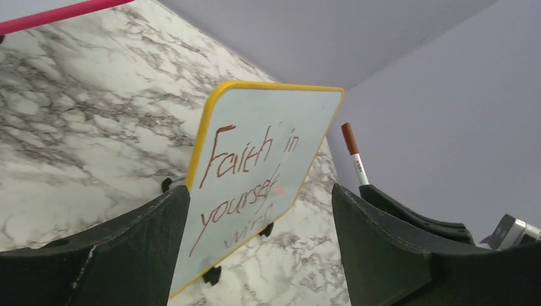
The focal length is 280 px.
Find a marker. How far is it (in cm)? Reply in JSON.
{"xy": [359, 174], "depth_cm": 34.9}
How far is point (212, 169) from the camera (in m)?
0.27
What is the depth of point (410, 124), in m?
0.85
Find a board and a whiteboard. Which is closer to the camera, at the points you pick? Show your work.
Board: at (25, 14), depth ≈ 18.2 cm
Whiteboard: at (267, 119), depth ≈ 31.5 cm
Compare the depths: 18.2 < 31.5
Closer: board
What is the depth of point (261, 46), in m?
0.77
